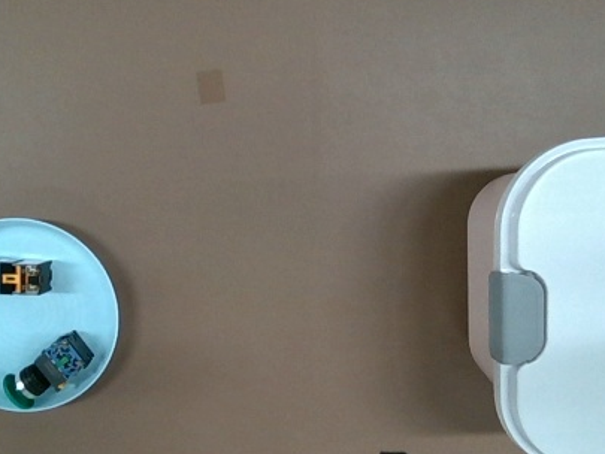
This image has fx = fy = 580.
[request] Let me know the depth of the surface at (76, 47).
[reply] Approximately 0.519 m
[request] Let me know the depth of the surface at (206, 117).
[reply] Approximately 0.534 m
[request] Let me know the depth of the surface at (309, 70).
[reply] Approximately 0.538 m
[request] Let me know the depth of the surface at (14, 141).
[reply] Approximately 0.521 m
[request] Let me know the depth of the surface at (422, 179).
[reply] Approximately 0.555 m
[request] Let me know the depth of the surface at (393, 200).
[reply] Approximately 0.554 m
